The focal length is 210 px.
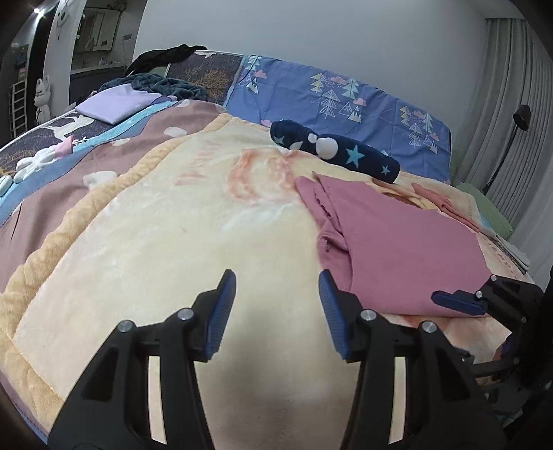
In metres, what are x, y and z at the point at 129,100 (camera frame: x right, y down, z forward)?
(-0.513, -0.426, 0.503)

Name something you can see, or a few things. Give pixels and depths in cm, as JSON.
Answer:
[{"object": "cream blanket", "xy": [172, 224], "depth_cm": 20.9}, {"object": "blue tree-print sheet", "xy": [328, 100], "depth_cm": 101.3}, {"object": "pink garment", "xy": [397, 248], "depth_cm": 23.5}, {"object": "navy star-print garment", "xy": [339, 148], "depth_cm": 51.0}, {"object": "lilac folded cloth", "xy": [113, 103], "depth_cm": 46.0}]

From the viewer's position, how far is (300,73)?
3.224 ft

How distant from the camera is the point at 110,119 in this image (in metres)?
0.421

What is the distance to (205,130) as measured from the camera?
57.6 cm

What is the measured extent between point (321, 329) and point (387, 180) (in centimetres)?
49.7

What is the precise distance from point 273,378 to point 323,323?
0.199ft

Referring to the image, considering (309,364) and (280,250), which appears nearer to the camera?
(309,364)

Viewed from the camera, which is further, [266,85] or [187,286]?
[266,85]

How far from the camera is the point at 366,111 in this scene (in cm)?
102.5

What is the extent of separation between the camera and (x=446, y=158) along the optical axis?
104.3cm

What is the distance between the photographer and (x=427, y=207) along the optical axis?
1.460ft

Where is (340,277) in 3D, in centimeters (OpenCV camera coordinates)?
(6.2, 5.2, 19.5)

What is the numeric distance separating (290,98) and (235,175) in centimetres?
93.7

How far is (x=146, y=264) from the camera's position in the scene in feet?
0.529

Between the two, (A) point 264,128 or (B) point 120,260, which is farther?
(A) point 264,128

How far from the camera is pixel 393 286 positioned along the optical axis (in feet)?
0.611

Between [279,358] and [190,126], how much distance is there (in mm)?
656
